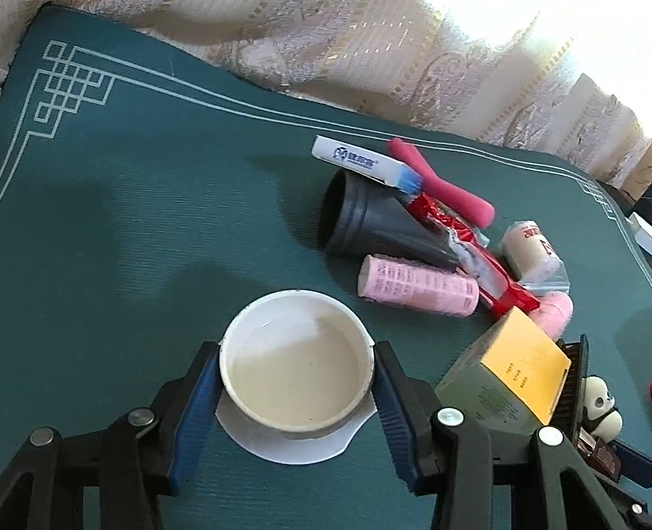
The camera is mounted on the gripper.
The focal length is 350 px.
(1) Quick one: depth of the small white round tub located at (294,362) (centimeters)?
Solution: 11.5 centimeters
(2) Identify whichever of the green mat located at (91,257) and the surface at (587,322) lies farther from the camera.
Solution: the surface at (587,322)
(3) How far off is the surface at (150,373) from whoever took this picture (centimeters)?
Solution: 14.4 centimeters
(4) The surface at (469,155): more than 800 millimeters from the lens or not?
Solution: no
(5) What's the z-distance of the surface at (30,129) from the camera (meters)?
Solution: 0.196 meters
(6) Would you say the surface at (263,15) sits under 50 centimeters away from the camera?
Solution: yes
